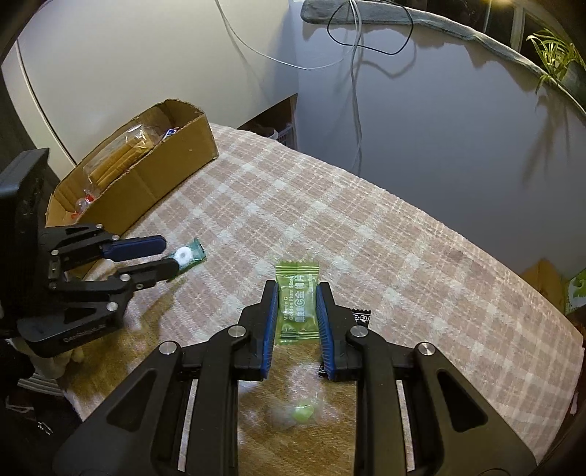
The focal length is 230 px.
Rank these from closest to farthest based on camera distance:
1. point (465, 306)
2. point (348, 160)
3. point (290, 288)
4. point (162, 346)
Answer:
point (162, 346)
point (290, 288)
point (465, 306)
point (348, 160)

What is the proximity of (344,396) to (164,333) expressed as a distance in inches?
5.84

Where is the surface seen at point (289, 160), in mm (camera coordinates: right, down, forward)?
(-4, -79, 245)

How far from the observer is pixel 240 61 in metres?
0.41

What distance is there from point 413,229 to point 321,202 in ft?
0.30

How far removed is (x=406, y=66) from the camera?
1.205 feet

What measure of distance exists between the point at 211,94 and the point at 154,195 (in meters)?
0.33

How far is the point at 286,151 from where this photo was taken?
0.845 feet

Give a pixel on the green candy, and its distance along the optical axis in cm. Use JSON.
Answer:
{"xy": [297, 307], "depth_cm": 11.5}

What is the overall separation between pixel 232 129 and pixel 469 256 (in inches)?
13.25

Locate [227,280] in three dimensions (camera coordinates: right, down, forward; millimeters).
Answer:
(-54, 40, 176)

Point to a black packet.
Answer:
(361, 315)

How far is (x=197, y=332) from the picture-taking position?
6.04 inches

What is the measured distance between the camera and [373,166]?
26.16 inches

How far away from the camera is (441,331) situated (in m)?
0.14

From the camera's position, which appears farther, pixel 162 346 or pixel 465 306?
pixel 465 306

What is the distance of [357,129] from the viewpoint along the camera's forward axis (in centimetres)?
60.0

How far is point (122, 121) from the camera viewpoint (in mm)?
287

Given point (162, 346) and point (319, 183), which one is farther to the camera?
point (319, 183)
